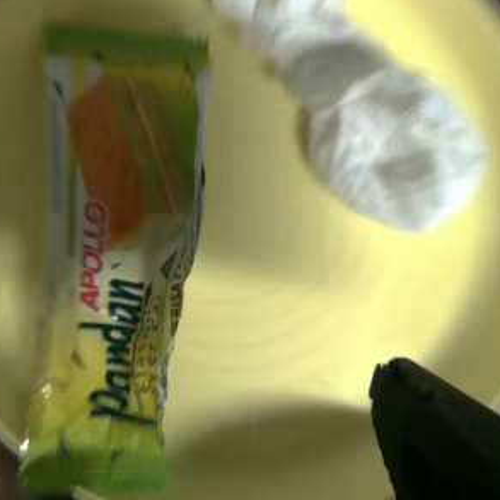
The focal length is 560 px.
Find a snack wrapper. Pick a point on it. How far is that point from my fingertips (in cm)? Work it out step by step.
Where the fingertips would meet: at (164, 389), depth ≈ 9.5 cm
Snack wrapper: at (125, 81), depth ≈ 16.9 cm
Ahead = object depth − fingertip depth = 16.9 − 9.5 = 7.4 cm
Right of the fingertips ≈ -1.3 cm
Down from the fingertips ≈ -6.8 cm
Distance = √(ahead² + right² + down²) = √(7.4² + (-1.3)² + (-6.8)²) = 10.1 cm
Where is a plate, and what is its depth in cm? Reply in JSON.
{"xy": [326, 294], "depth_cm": 17.4}
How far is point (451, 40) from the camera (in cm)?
16.4
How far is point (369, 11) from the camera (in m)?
0.168
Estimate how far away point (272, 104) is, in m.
0.177
